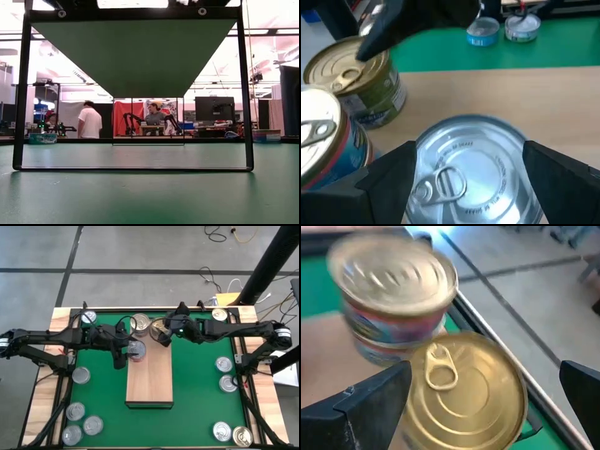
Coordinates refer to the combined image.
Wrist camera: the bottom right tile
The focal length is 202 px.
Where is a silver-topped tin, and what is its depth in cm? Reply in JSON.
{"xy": [393, 285], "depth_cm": 14.4}
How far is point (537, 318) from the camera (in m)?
1.971
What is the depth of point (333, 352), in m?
0.188
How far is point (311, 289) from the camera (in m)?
0.382
